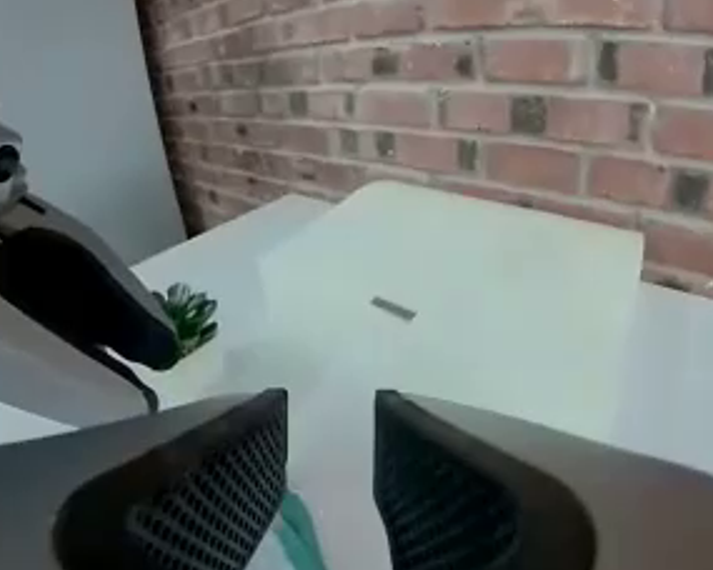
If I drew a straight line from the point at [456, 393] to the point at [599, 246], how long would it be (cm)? 19
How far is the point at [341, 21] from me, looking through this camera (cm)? 44
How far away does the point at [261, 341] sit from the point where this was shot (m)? 0.36
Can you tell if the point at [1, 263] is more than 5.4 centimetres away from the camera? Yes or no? yes
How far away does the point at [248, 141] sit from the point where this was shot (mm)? 699
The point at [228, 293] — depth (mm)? 425
